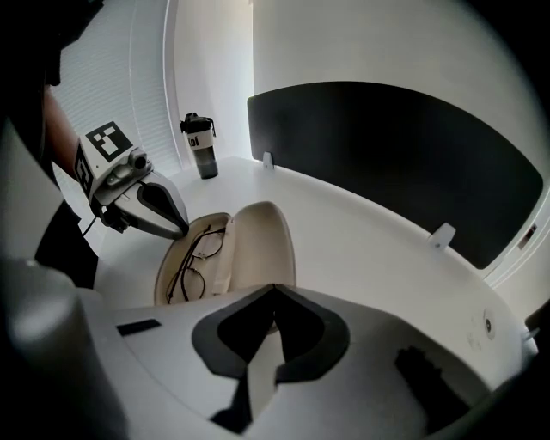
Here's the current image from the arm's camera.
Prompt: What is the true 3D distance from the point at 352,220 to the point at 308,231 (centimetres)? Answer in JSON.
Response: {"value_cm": 10.0}

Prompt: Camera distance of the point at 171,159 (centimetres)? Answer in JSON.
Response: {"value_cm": 48.0}

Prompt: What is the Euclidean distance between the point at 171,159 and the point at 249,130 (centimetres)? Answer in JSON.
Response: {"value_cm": 40.3}

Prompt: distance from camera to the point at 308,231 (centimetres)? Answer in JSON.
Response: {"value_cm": 21.5}

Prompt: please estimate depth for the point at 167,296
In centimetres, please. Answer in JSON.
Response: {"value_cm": 12.5}

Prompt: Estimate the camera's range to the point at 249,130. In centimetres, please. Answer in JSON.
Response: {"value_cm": 42.6}

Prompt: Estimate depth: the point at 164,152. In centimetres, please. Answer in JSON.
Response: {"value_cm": 44.4}

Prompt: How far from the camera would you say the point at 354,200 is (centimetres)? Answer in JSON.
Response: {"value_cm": 28.7}

